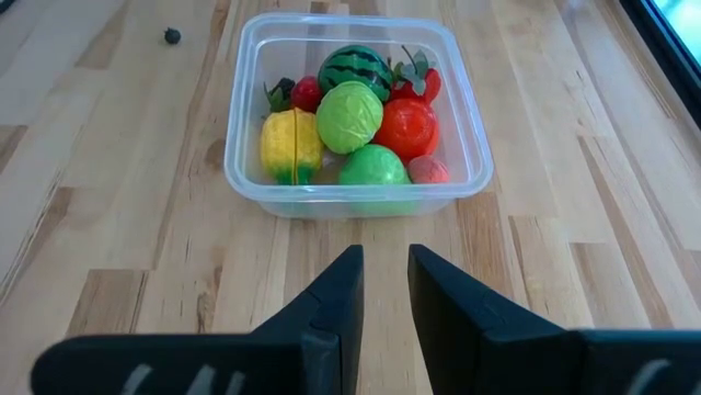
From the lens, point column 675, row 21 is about 17 inches away.
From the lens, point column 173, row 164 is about 11 inches away.
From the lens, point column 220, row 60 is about 14 inches away.
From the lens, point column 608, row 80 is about 16 inches away.
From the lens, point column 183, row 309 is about 9 inches away.
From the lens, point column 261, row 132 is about 11 inches away.
